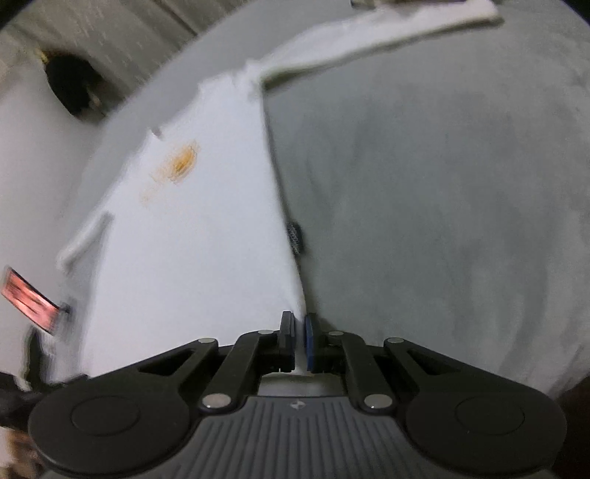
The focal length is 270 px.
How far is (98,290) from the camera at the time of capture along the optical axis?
0.37 metres

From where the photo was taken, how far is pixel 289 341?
0.334 feet

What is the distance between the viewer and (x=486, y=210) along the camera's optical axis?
0.445ft

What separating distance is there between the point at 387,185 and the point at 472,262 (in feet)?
0.26

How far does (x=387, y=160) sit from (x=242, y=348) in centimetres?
16.3

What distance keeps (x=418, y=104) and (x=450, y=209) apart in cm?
10.7

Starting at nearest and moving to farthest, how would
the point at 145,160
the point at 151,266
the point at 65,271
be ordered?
the point at 151,266 < the point at 145,160 < the point at 65,271

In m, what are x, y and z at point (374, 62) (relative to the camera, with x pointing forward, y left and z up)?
(0.241, -0.085, 0.217)

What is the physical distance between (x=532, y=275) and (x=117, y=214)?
0.59m

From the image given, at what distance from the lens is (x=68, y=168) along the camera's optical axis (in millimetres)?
1639

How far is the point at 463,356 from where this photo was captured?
0.12 meters

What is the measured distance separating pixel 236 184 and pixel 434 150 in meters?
0.18

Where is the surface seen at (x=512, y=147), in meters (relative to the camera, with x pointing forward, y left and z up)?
(0.134, -0.147, 0.075)

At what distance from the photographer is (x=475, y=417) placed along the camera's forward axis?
44 mm

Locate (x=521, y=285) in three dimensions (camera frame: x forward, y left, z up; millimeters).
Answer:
(111, -121, -15)

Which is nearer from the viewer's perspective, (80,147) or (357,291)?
(357,291)

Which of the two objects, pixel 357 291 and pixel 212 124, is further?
pixel 212 124

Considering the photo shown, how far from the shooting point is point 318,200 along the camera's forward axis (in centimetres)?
20.4

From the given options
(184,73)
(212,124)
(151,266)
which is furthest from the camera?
(184,73)

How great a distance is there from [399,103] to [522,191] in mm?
130

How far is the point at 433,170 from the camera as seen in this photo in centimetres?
16.3

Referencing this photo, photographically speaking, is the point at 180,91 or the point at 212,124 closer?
the point at 212,124

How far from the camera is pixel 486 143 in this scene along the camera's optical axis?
14.7cm
